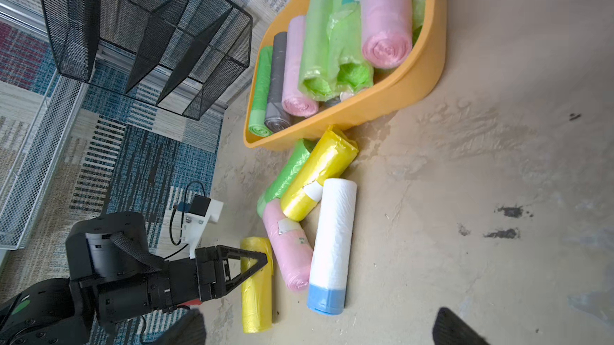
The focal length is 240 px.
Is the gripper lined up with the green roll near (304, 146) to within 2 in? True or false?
true
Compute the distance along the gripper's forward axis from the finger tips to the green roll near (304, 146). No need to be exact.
approx. 29 cm
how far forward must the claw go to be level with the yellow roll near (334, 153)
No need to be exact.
approx. 22 cm
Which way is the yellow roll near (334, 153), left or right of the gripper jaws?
right
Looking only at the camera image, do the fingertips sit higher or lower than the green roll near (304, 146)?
lower
